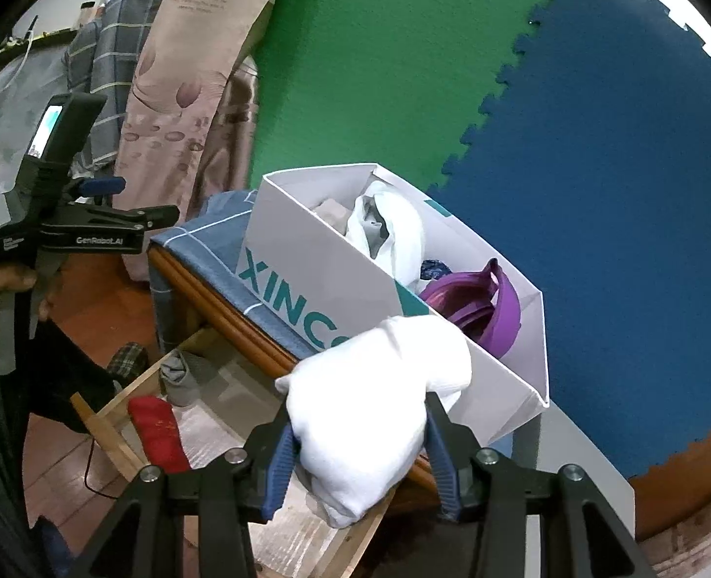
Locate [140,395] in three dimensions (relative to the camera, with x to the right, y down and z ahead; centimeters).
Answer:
(-28.3, 13.1, 30.1)

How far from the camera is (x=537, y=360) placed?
0.240 m

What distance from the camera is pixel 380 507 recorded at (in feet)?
1.042

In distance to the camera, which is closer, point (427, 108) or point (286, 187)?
point (286, 187)

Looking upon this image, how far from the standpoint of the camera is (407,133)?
0.556 meters

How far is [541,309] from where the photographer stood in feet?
1.021

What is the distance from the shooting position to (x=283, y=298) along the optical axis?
265mm

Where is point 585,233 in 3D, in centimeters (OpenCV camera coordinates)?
(42.1, -11.3, 42.9)

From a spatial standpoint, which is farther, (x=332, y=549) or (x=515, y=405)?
(x=332, y=549)

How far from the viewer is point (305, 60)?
591 mm

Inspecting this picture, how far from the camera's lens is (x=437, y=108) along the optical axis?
503 mm

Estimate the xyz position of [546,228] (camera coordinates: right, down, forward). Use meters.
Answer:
(0.353, -0.120, 0.472)

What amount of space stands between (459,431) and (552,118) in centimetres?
55.9

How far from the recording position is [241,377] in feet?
1.438

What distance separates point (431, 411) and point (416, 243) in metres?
0.199

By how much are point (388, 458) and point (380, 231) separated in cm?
20.7

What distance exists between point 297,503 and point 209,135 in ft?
2.849

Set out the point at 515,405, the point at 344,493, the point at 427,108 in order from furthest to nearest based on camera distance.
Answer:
1. the point at 427,108
2. the point at 515,405
3. the point at 344,493

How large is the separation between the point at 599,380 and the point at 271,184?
717mm

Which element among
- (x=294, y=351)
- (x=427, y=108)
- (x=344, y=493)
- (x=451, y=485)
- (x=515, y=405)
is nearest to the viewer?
(x=451, y=485)

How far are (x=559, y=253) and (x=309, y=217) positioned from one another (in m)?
0.492

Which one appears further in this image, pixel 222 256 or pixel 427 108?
pixel 427 108

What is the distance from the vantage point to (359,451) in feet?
0.301
